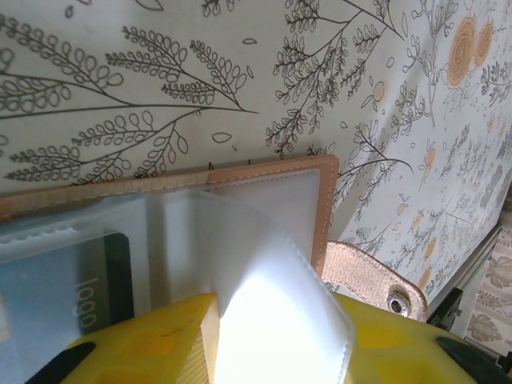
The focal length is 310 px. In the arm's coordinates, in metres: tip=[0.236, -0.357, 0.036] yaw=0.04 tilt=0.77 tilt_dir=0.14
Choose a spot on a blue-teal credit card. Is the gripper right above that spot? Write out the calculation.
Blue-teal credit card: pixel (62, 294)
Going straight down, the gripper lands at: (224, 277)
Offset right in the image ≈ -0.046 m
Offset up in the image ≈ 0.025 m (measured parallel to the ground, though from here the point appears below the landing spot)
Image right, in the arm's axes = (cos(yaw), sin(yaw)) = (cos(0.04), sin(0.04)) = (0.999, 0.040)
Image up, in the arm's axes = (-sin(yaw), cos(yaw)) = (-0.040, 0.999)
Move = offset right × image right + offset up × image up = -0.046 × (0.999, 0.040) + 0.025 × (-0.040, 0.999) = (-0.047, 0.023) m
Target = tip + move = (0.236, -0.357) + (-0.047, 0.023) = (0.189, -0.334) m
Length of the move = √((-0.047)² + 0.023²) = 0.052 m
Lined up (within 0.02 m)? 0.052 ≥ 0.02, so no
